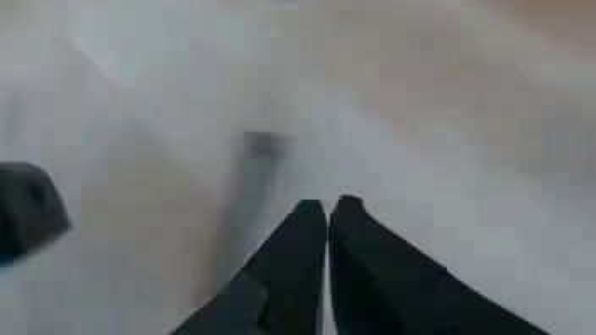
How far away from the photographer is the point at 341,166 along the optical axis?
0.479 ft

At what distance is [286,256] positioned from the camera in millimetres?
79

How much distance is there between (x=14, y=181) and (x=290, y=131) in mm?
73

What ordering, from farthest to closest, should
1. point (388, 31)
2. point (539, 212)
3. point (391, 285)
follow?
1. point (388, 31)
2. point (539, 212)
3. point (391, 285)

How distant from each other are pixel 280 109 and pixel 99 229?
0.067 metres

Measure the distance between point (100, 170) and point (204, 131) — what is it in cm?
3.8

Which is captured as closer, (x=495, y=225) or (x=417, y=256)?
(x=417, y=256)

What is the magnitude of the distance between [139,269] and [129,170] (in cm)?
3.2

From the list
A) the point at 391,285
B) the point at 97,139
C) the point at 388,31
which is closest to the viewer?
the point at 391,285

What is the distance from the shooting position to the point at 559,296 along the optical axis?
0.395 feet

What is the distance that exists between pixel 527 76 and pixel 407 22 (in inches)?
1.39

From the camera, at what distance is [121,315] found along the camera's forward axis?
155 millimetres

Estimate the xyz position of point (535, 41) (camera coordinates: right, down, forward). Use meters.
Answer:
(0.060, -0.032, 0.138)

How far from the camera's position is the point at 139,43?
18.4 centimetres

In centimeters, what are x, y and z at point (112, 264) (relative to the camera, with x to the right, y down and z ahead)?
(-5.5, 2.8, 16.1)

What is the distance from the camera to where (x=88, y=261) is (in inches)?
6.45

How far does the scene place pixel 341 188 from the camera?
0.144 metres

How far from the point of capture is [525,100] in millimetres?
135

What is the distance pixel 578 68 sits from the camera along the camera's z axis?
13.3 cm

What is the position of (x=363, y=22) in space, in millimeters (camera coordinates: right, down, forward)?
(19, -42, 157)

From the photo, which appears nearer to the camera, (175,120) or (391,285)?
(391,285)

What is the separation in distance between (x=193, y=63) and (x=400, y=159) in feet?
0.244

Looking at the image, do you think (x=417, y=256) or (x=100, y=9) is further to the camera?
(x=100, y=9)
